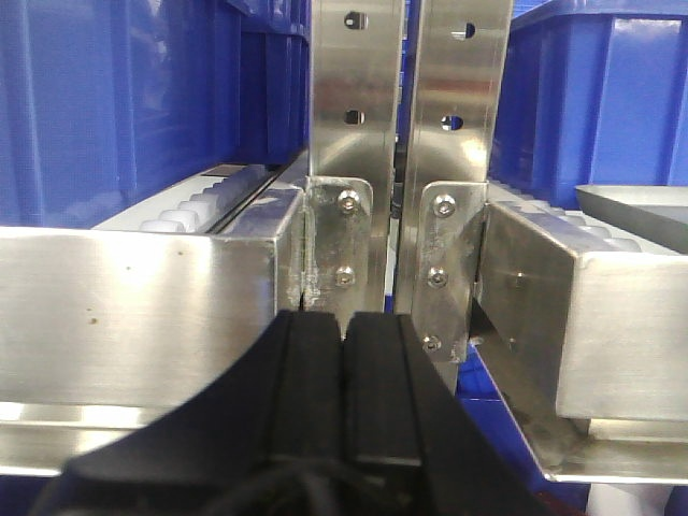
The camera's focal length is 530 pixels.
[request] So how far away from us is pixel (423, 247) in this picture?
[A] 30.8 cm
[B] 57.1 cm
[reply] [A] 30.8 cm
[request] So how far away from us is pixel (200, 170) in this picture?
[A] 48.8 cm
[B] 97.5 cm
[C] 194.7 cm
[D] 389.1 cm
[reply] [A] 48.8 cm
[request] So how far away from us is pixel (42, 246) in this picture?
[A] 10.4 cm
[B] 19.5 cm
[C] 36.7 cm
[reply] [B] 19.5 cm
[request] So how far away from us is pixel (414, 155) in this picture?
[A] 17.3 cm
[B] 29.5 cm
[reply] [B] 29.5 cm
